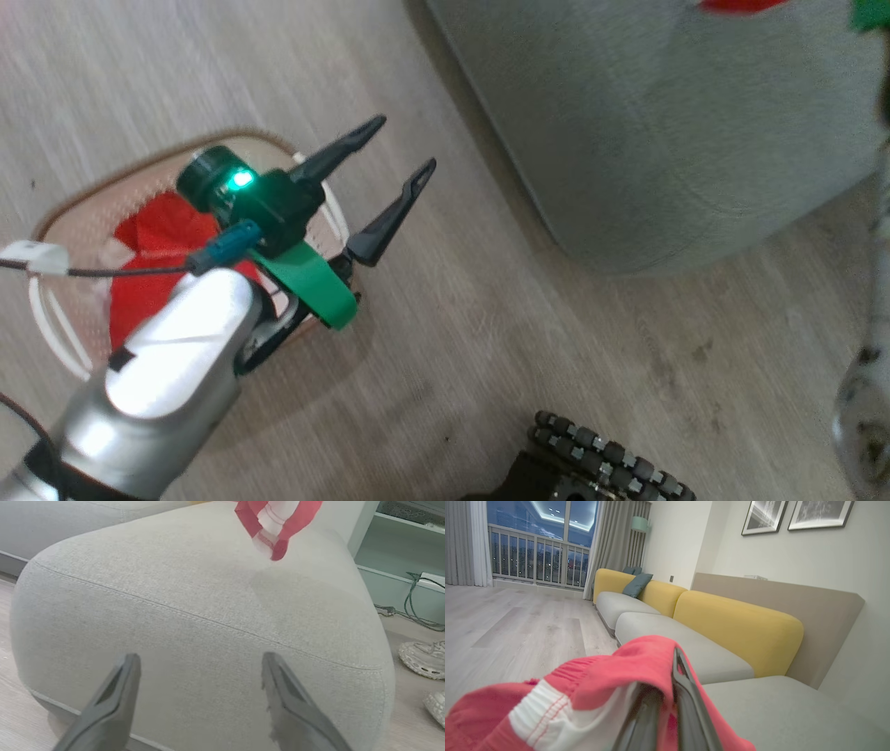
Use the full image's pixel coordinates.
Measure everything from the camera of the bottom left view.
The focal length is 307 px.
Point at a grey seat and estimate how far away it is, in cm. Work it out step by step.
Pixel: (199, 597)
Edges: (32, 558), (392, 710)
Size in the image = sqrt((392 - 32)^2 + (710 - 558)^2) = 391 px
Real size: about 55.7 cm
Depth = focal length * real size / size in the image = 307 * 55.7 / 391 = 43.7 cm
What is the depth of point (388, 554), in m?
1.627
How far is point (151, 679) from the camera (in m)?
0.437
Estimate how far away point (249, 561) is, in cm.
52.0
